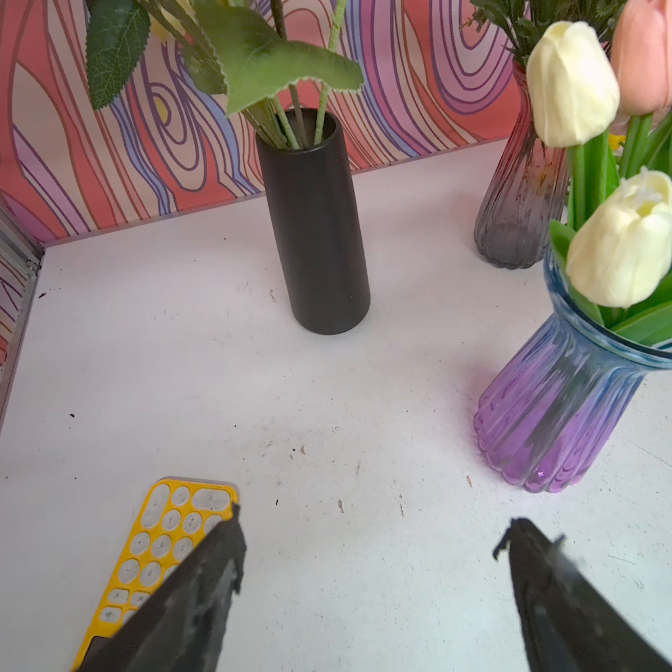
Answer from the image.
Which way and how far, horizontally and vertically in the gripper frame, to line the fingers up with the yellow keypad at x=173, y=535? Left 6.8 inches and down 8.4 inches
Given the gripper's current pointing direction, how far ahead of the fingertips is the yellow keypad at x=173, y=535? 6.2 inches
